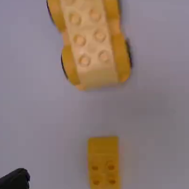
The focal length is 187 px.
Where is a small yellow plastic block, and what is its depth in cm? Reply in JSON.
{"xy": [103, 158], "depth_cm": 16.9}
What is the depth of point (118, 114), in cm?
18.6
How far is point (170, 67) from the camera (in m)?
0.173
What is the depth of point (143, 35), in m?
0.166
